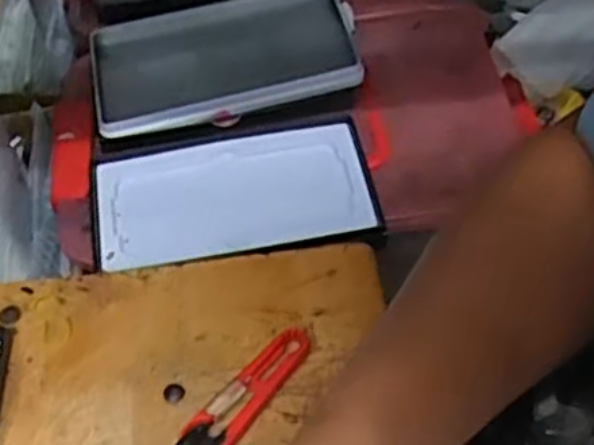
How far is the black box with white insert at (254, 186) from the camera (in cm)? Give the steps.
Edges: (94, 220), (369, 172)
Real size ≈ 17.8 cm
Size in pixels = sqrt((369 - 94)^2 + (220 - 172)^2) = 279 px
Focal length ≈ 800 px
Distance = focal length * real size / size in pixels = 800 * 17.8 / 279 = 51.0 cm
